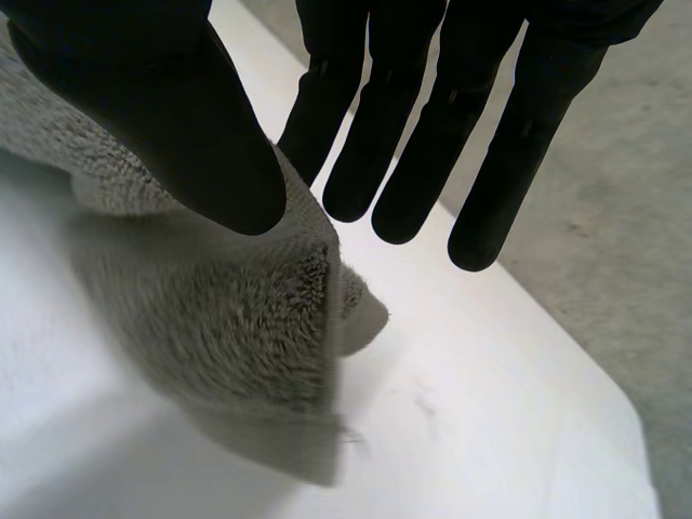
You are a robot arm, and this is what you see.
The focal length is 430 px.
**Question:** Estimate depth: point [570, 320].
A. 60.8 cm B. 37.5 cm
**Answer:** A

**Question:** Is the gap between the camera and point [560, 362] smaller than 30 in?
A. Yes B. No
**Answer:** A

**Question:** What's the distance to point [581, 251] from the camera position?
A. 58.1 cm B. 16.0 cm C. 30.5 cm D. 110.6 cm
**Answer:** A

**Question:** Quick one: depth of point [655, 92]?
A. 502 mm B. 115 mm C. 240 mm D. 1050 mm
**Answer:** A

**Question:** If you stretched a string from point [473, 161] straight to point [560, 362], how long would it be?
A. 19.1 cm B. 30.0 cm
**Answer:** B

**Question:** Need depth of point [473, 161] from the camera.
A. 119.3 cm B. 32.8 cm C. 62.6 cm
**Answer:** C

